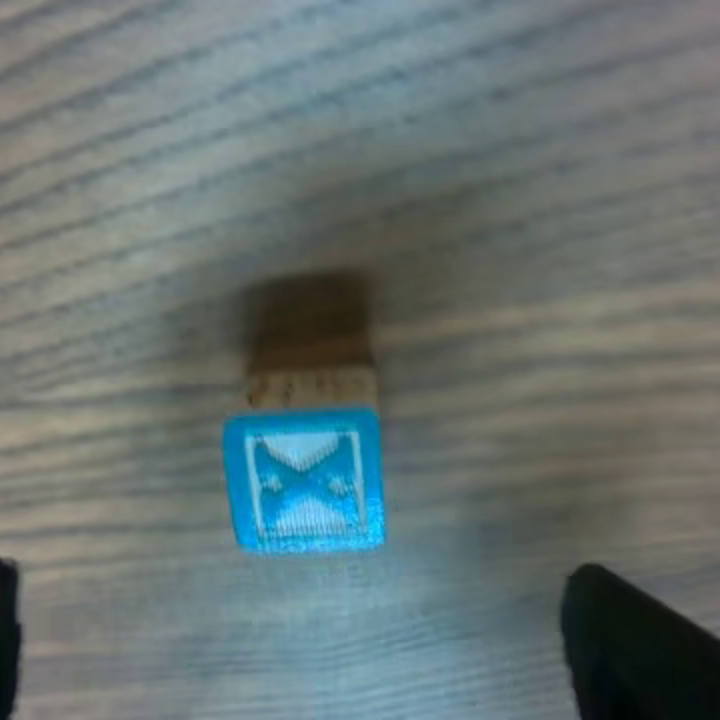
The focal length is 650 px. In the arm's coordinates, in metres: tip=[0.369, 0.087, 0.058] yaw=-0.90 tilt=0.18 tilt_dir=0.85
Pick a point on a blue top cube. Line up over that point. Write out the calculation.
Blue top cube: pixel (301, 453)
Where the gripper would land: (315, 489)
Gap right in the picture: about -0.003 m
Gap up in the picture: about 0.007 m
Picture right, in the arm's axes = (cos(yaw), sin(yaw)) = (cos(-0.90), sin(-0.90)) = (0.622, -0.783)
Picture up, in the arm's axes = (-sin(yaw), cos(yaw)) = (0.783, 0.622)
Move = gap right * picture right + gap up * picture up = -0.003 * (0.622, -0.783) + 0.007 * (0.783, 0.622) = (0.004, 0.007) m
New position = tip + move = (0.369, 0.087) + (0.004, 0.007) = (0.373, 0.094) m
Length of the move = sqrt(0.004^2 + 0.007^2) = 0.008 m
Lined up already (within 0.02 m)? 0.008 < 0.02, so yes
